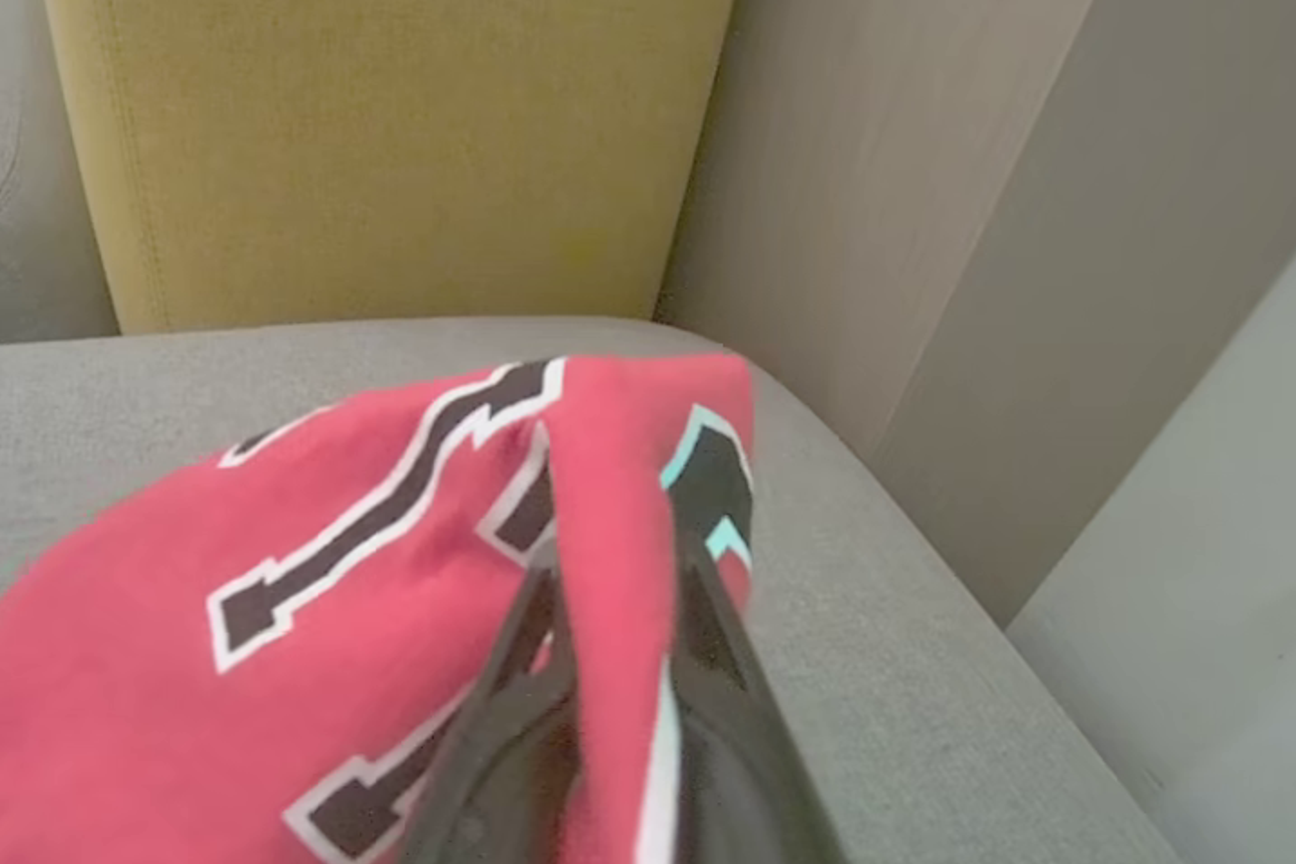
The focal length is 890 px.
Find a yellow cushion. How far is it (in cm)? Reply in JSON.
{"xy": [389, 38], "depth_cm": 36.7}
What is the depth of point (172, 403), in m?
0.313
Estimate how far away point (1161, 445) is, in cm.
49.5
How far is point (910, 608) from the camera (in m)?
0.312
